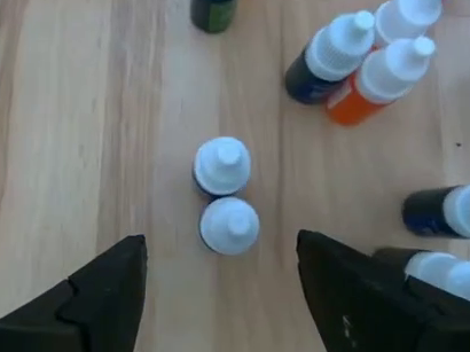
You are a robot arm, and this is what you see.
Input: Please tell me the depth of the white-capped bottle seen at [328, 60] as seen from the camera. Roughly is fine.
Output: Approx. 5 inches.
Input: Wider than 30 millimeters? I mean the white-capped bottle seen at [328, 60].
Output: Nope.
